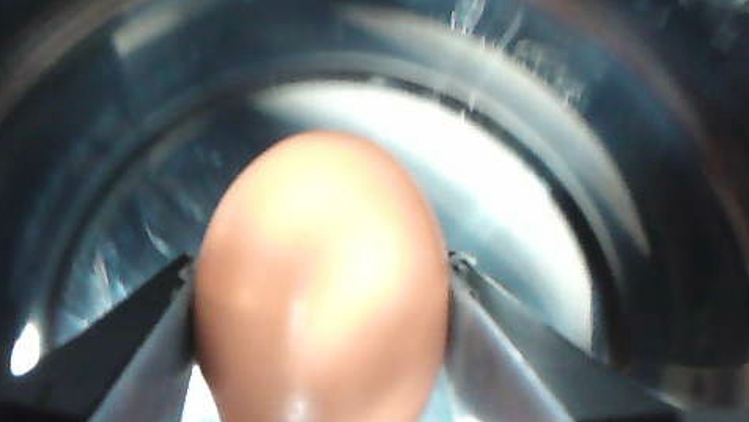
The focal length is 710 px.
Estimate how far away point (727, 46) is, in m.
0.12
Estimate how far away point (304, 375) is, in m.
0.10
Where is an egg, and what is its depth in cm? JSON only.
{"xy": [321, 279], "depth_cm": 10.1}
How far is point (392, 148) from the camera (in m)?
0.18
